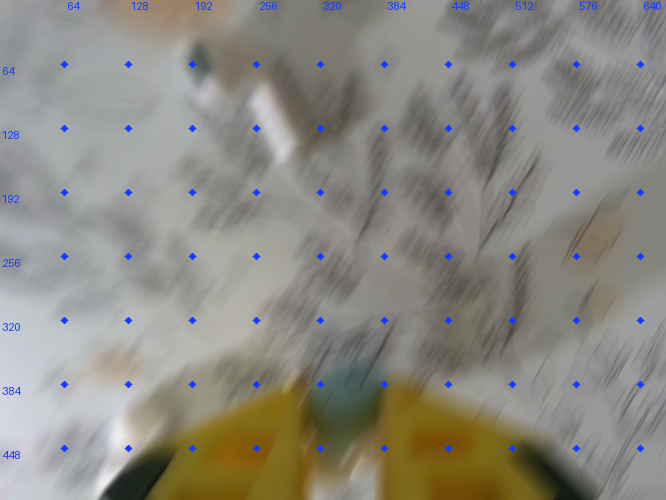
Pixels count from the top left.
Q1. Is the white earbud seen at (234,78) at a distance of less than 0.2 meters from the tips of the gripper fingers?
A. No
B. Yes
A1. B. Yes

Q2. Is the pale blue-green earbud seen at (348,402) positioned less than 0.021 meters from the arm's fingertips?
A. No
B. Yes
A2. B. Yes

